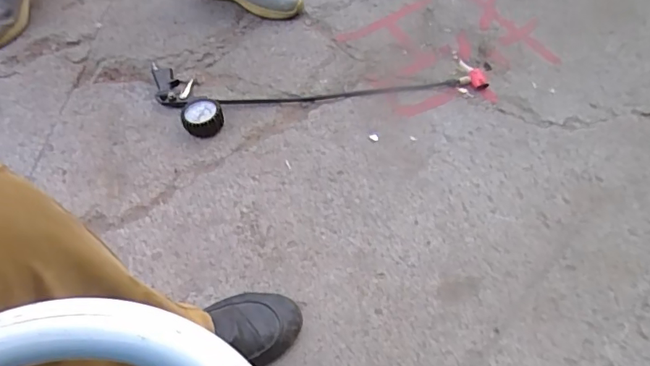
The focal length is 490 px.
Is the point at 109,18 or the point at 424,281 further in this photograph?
the point at 109,18

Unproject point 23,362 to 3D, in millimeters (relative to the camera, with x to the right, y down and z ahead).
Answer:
(-100, 60, 164)

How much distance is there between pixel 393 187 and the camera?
0.819 meters

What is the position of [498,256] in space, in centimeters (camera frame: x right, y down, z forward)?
(26.4, 11.2, 74.6)

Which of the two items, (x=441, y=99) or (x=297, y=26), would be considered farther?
(x=297, y=26)

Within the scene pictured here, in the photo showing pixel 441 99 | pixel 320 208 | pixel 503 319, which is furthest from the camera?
pixel 441 99

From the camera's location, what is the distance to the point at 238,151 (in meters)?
0.869

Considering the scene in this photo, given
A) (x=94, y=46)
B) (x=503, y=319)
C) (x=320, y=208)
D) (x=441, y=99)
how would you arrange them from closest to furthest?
1. (x=503, y=319)
2. (x=320, y=208)
3. (x=441, y=99)
4. (x=94, y=46)

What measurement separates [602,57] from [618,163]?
0.804 ft

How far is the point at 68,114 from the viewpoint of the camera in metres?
0.927

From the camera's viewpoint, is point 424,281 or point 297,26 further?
point 297,26

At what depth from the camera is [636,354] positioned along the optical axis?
661 millimetres

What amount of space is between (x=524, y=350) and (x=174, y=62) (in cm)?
82.6

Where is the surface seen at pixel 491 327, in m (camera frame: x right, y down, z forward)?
(0.233, 0.203, 0.686)

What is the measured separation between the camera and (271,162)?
0.842 metres

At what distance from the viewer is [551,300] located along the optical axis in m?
0.709

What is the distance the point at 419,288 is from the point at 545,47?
0.584 meters

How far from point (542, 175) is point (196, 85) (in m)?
0.660

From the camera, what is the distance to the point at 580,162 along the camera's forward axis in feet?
2.776

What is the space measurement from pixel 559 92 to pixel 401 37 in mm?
331

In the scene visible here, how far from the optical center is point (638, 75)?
3.123ft

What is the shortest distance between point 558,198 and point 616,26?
0.460 m

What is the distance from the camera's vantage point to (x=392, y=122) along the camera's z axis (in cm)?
89.0
